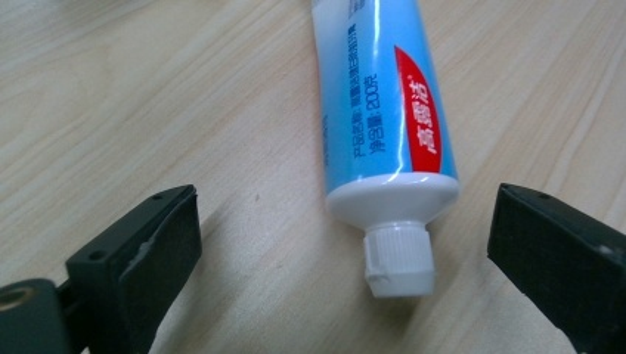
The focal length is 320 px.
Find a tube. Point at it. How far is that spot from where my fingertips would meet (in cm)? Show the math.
Where the fingertips would meet: at (340, 198), depth ≈ 11.4 cm
Tube: at (391, 182), depth ≈ 7.9 cm
Forward = object depth - fingertip depth = 7.9 - 11.4 = -3.5 cm
Right of the fingertips ≈ 1.0 cm
Down from the fingertips ≈ -0.6 cm
Straight-line distance = sqrt(forward^2 + right^2 + down^2) = sqrt((-3.5)^2 + 1.0^2 + (-0.6)^2) = 3.7 cm
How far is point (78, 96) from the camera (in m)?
0.122
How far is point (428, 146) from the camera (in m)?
0.081
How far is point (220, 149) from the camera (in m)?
0.118
